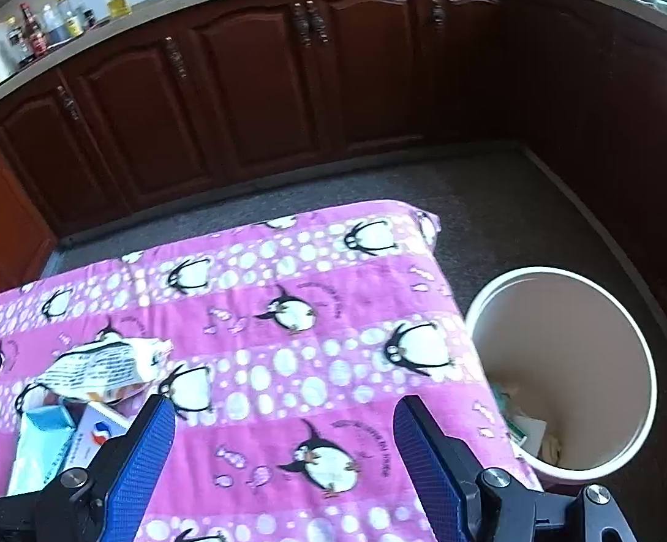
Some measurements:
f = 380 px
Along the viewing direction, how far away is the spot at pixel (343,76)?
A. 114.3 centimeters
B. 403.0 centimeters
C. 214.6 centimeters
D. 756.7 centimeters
A
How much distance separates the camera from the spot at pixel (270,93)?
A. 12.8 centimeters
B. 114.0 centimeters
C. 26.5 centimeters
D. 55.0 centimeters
B
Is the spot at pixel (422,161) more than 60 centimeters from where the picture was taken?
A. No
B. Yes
B
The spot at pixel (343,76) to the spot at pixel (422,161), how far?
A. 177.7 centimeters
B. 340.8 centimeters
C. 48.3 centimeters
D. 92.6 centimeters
C
